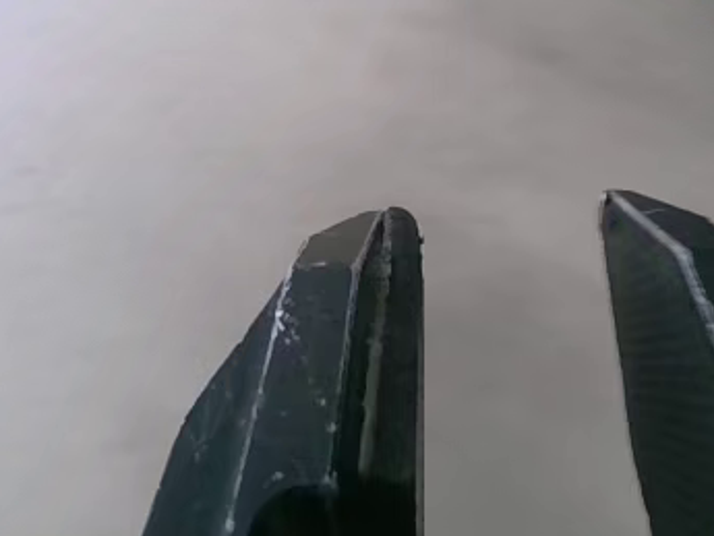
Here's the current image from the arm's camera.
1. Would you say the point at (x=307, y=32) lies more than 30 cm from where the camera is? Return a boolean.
false
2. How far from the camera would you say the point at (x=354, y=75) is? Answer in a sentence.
It's about 17.6 cm away.
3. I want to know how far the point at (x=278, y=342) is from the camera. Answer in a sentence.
The point at (x=278, y=342) sits about 6.8 cm away.
